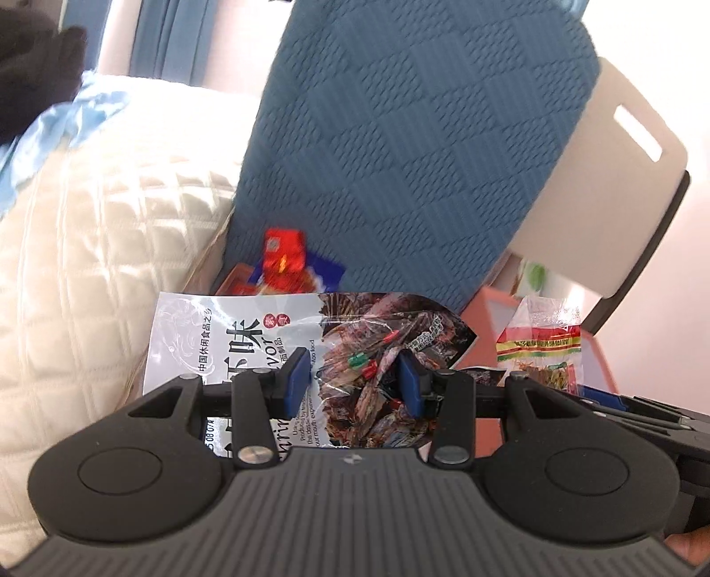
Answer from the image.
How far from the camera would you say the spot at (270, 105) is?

The depth is 33.3 cm.

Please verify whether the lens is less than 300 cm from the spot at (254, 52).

yes

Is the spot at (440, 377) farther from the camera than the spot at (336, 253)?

no

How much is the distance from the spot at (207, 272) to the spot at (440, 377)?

Roughly 30.8 cm in a straight line.

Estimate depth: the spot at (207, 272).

Estimated at 34.2 cm.

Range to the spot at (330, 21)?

Looks like 27.0 cm.

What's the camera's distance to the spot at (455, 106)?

Around 31.6 cm.

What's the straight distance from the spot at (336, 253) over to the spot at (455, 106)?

That's roughly 24.7 cm.

